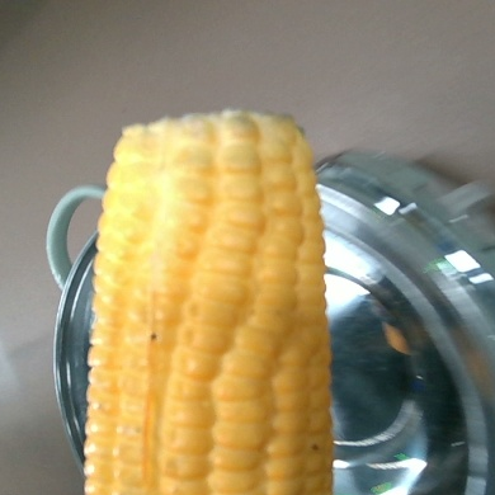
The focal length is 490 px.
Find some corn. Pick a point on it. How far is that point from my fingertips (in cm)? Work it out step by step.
Where the fingertips would meet: at (234, 485), depth ≈ 16.4 cm
Corn: at (208, 425), depth ≈ 8.4 cm
Forward = object depth - fingertip depth = 8.4 - 16.4 = -8.0 cm
Right of the fingertips ≈ 0.1 cm
Down from the fingertips ≈ -3.9 cm
Distance = √(forward² + right² + down²) = √((-8.0)² + 0.1² + (-3.9)²) = 8.9 cm
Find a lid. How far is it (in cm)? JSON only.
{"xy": [437, 314], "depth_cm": 18.5}
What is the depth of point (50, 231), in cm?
26.3
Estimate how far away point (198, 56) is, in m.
0.337
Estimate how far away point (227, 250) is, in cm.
8.4
